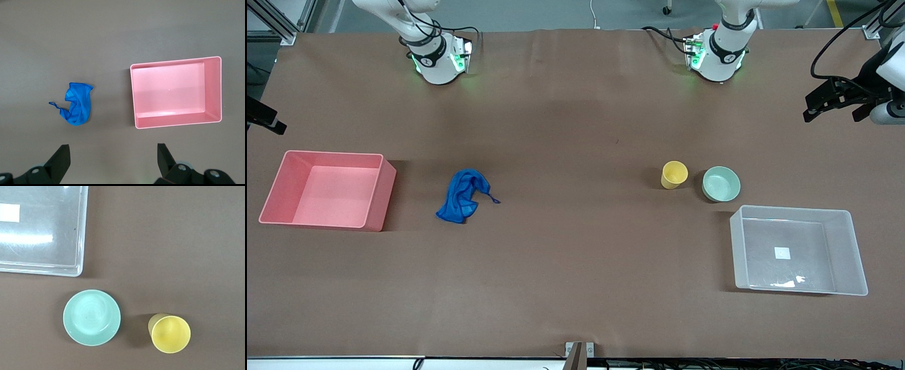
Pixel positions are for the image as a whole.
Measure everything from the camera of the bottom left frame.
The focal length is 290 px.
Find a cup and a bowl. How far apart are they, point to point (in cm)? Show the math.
Cup: pixel (170, 333), depth ≈ 59.9 cm
Bowl: pixel (91, 318), depth ≈ 64.0 cm
Gap in the image plane ≈ 16.6 cm
Depth gap = 64.0 - 59.9 = 4.1 cm
Distance = √(gap in the image plane² + depth gap²) = √(16.6² + 4.1²) = 17.1 cm
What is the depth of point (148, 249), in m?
0.617
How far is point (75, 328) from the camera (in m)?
0.637
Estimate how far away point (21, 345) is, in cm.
65.3
